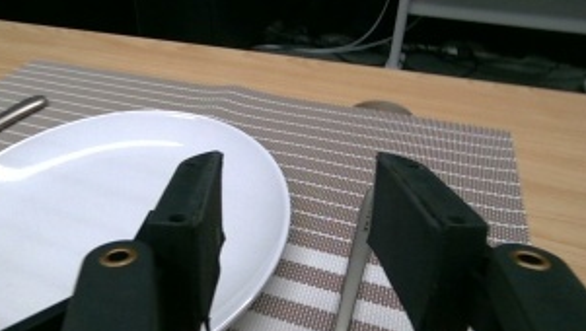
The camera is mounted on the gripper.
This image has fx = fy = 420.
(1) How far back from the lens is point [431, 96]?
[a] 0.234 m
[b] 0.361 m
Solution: b
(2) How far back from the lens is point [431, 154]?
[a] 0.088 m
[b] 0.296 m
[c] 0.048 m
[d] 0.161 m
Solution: b
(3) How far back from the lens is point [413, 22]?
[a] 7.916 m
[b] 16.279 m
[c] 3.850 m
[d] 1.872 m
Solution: d
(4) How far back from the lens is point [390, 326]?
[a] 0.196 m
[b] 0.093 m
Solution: a
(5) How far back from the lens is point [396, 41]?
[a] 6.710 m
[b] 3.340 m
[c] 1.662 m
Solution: c
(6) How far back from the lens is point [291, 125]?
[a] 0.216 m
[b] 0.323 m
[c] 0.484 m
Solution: b
